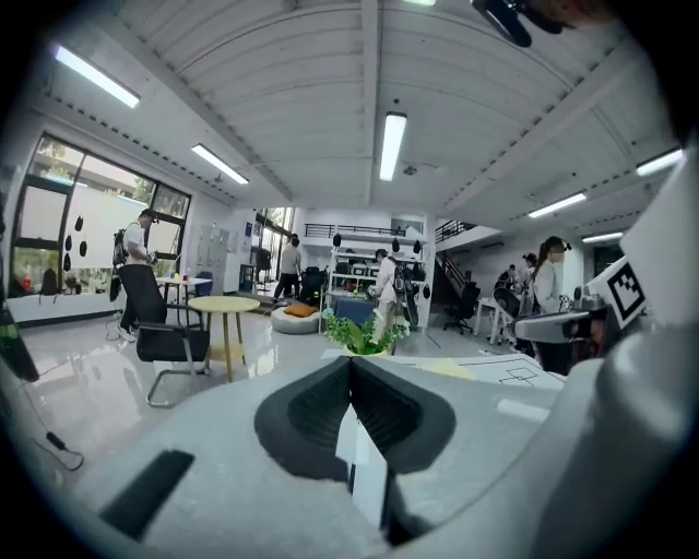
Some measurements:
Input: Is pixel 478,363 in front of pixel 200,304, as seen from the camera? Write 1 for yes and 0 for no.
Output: 1
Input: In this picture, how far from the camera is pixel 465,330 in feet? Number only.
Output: 10.6
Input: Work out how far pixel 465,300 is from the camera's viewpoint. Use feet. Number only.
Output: 10.8
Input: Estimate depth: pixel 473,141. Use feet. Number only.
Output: 4.8
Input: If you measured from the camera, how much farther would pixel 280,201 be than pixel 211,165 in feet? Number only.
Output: 4.9
